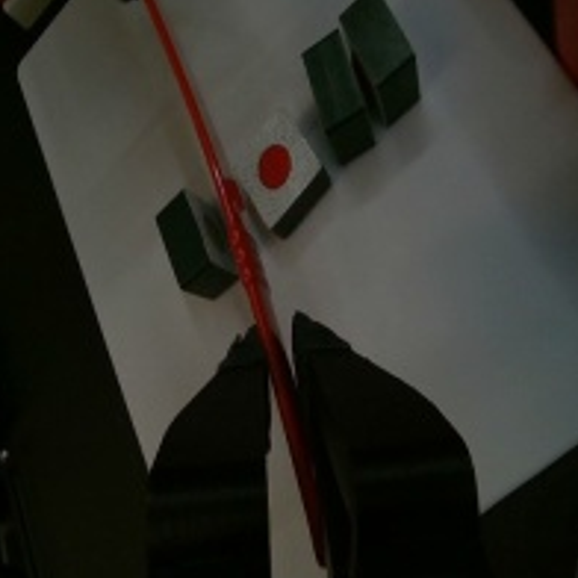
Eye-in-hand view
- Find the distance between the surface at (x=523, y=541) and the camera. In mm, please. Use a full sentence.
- The range from the camera to the surface at (x=523, y=541) is 208mm.
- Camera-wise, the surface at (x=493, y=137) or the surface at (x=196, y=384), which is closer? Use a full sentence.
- Measured from the camera, the closer of the surface at (x=493, y=137) and the surface at (x=196, y=384) is the surface at (x=493, y=137).
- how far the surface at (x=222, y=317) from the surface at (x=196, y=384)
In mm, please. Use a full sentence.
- The actual distance between the surface at (x=222, y=317) and the surface at (x=196, y=384) is close to 34mm.
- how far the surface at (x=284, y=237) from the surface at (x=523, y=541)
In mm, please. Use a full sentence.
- The straight-line distance between the surface at (x=284, y=237) and the surface at (x=523, y=541) is 158mm.
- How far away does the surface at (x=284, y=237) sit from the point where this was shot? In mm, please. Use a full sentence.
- The distance from the camera to the surface at (x=284, y=237) is 257mm.
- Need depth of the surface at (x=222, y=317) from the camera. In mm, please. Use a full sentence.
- Seen from the camera, the surface at (x=222, y=317) lies at a depth of 269mm.
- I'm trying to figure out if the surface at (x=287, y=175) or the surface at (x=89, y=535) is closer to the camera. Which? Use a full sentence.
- Comparing the surface at (x=287, y=175) and the surface at (x=89, y=535), the smaller distance from the camera belongs to the surface at (x=287, y=175).
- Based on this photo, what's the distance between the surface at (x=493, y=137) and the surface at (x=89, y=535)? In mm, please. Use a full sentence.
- Measured point to point, the surface at (x=493, y=137) and the surface at (x=89, y=535) are 290mm apart.
